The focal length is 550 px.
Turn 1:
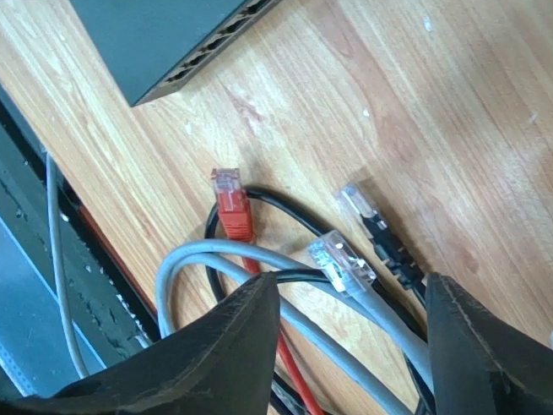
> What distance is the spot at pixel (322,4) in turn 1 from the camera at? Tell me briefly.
I'd estimate 18.4 centimetres.
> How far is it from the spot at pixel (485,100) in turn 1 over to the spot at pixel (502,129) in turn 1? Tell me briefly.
About 1.0 centimetres.
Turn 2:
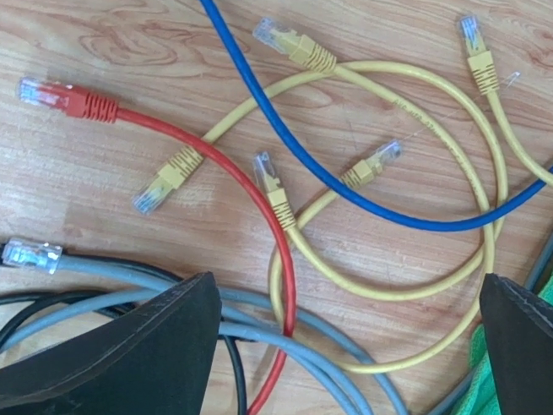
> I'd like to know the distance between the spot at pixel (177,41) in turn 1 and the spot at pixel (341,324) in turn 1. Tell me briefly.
Around 14.1 centimetres.
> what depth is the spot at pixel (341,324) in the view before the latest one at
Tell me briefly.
Depth: 25.3 centimetres.
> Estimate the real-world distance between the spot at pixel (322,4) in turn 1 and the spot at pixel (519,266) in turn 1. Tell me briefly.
About 11.0 centimetres, straight-line.
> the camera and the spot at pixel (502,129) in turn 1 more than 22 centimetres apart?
Nope
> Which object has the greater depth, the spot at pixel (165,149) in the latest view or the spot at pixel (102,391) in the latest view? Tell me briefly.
The farther one is the spot at pixel (165,149) in the latest view.
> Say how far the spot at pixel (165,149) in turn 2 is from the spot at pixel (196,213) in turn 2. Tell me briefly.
Approximately 3.8 centimetres.
